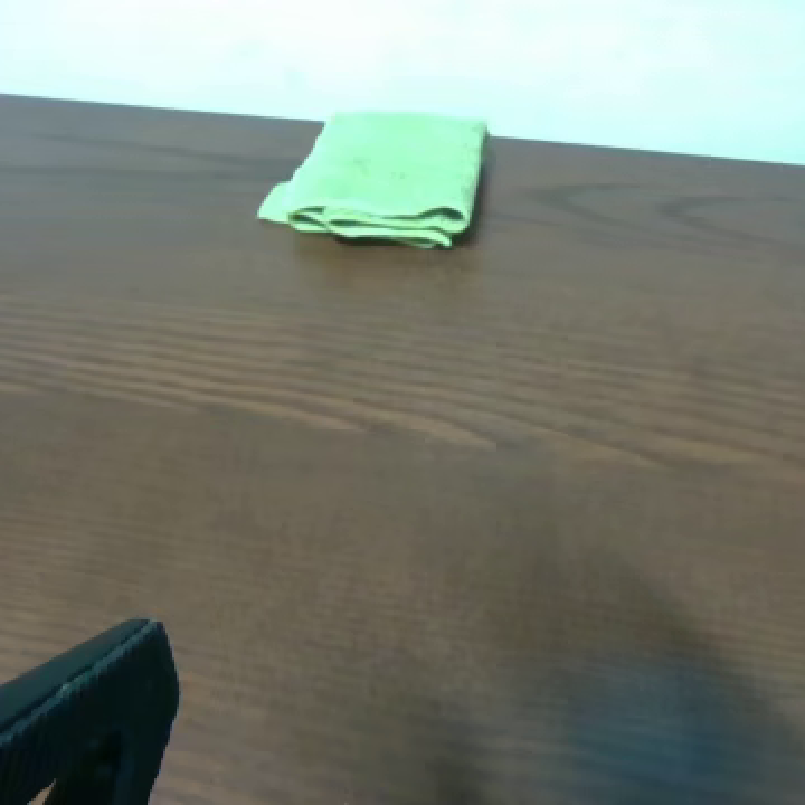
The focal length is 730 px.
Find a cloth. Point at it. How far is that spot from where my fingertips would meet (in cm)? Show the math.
Where the fingertips would meet: at (494, 661), depth ≈ 9.5 cm
Cloth: at (390, 175), depth ≈ 46.1 cm
Forward = object depth - fingertip depth = 46.1 - 9.5 = 36.6 cm
Right of the fingertips ≈ -7.0 cm
Down from the fingertips ≈ -17.9 cm
Distance = √(forward² + right² + down²) = √(36.6² + (-7.0)² + (-17.9)²) = 41.3 cm
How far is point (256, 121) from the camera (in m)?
0.59
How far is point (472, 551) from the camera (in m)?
0.28
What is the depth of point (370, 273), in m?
0.43
